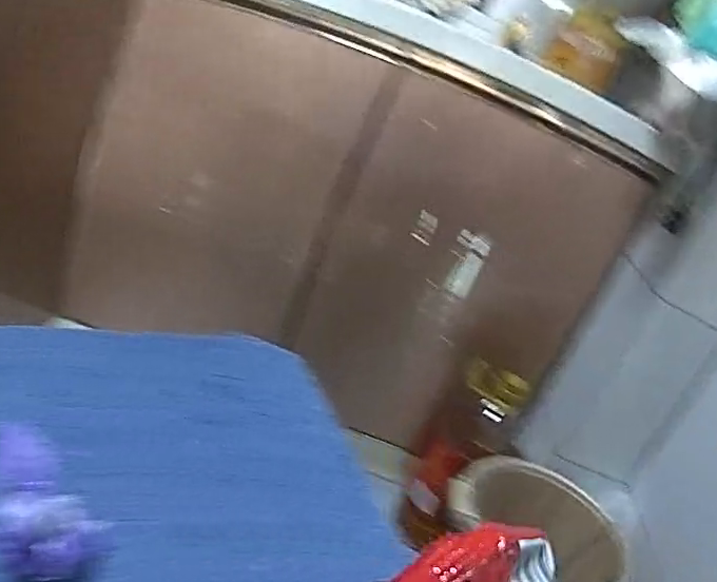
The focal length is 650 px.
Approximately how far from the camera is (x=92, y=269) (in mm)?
1124

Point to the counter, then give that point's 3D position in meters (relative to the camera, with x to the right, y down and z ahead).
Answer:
(211, 460), at (-0.104, 0.113, 0.432)

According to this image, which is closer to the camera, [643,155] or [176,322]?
[643,155]

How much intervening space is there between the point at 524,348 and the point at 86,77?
846mm

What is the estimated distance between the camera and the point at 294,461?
463 mm

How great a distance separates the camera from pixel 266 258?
1.08m

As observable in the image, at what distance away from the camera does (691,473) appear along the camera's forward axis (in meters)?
0.79

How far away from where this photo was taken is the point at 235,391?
511mm

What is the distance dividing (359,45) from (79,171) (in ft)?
1.64

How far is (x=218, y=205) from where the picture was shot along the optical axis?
3.450ft

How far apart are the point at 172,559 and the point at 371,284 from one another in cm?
75.5

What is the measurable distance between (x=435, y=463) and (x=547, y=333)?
0.951ft

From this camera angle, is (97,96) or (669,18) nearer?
(97,96)

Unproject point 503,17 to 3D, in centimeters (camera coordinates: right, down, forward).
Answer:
(30.1, -63.6, 136.0)

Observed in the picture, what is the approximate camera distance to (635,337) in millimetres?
854

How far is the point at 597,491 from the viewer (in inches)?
36.86

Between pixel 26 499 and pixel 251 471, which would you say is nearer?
pixel 26 499

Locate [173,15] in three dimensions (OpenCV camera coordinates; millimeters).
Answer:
(-302, -450, 945)
